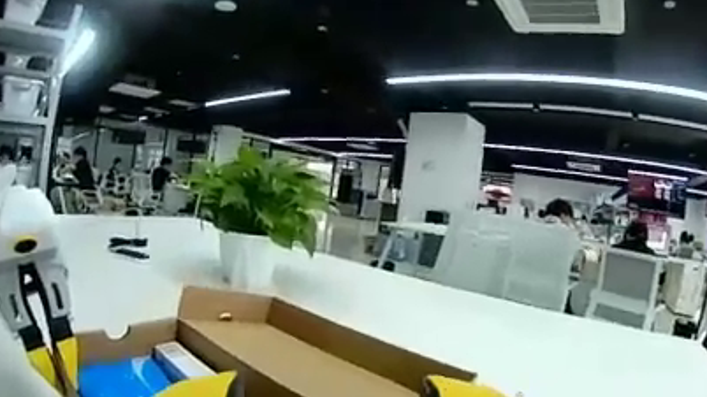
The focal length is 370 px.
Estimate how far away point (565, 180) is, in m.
4.475
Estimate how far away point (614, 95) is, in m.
3.154
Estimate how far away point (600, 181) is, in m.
4.225
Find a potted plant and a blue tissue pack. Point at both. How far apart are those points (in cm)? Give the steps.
Potted plant: pixel (257, 197), depth ≈ 84.1 cm
Blue tissue pack: pixel (116, 390), depth ≈ 26.5 cm
Offset in the image plane ≈ 19.8 cm
Depth offset = 84.1 − 26.5 = 57.6 cm
Distance = √(offset in the image plane² + depth offset²) = √(19.8² + 57.6²) = 60.9 cm
